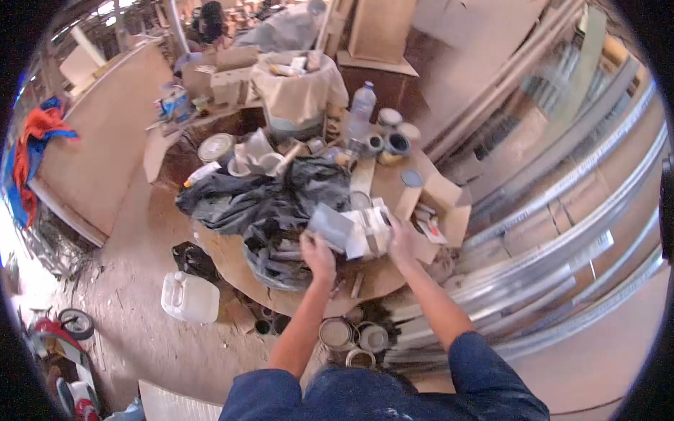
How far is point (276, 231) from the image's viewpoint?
635mm

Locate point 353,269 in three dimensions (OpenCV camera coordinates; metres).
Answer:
(0.054, 0.201, 0.730)

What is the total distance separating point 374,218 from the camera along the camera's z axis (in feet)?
2.298

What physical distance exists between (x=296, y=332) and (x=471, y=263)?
886 mm

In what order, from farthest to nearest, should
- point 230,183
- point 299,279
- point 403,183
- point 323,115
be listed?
point 403,183 → point 323,115 → point 230,183 → point 299,279

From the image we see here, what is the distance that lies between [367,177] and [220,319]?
1.321 m

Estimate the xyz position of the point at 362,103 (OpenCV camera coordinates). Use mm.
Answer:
(103, -437, 826)

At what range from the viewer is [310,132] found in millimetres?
878

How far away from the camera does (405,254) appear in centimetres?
51.7

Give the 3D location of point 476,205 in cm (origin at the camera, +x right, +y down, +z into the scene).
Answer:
(74.1, -2.6, 100.9)

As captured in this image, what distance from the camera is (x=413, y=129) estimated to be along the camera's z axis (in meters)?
0.926

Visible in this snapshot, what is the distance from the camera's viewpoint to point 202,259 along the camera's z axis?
3.970 feet

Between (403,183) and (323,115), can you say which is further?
(403,183)

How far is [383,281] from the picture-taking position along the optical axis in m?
0.767

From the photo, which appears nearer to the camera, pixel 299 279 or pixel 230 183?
pixel 299 279

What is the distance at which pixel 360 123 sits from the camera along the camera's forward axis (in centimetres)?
89.9

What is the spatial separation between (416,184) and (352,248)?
49.2cm

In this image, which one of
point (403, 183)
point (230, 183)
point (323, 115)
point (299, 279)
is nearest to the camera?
point (299, 279)

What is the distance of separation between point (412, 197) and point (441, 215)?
0.141m

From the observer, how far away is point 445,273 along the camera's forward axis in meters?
0.971

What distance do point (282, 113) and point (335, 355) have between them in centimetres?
126.7

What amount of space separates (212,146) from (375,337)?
49.24 inches

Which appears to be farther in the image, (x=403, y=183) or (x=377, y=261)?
(x=403, y=183)
